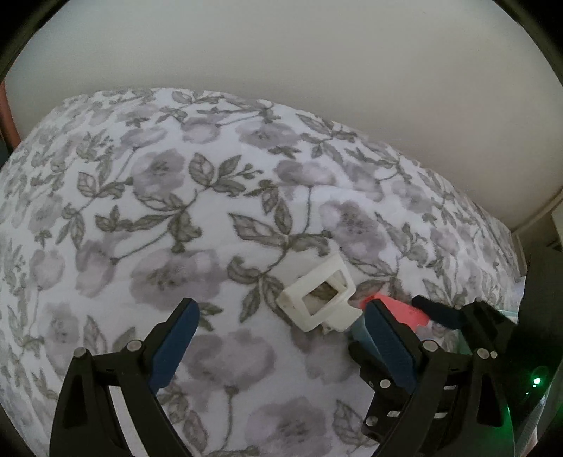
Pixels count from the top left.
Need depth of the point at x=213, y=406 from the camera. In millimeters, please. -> 115 millimeters
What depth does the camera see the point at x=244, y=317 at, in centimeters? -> 15.0 centimeters
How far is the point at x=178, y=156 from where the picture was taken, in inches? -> 8.0 inches
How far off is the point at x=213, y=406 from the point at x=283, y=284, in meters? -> 0.110 meters
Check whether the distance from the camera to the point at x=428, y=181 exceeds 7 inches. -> yes
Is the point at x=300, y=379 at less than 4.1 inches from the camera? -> no
